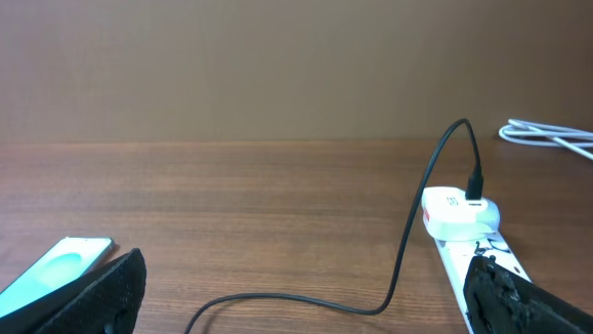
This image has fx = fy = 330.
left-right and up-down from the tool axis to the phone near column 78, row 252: 256 millimetres to the left and 187 millimetres down
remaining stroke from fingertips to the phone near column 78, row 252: 212 millimetres
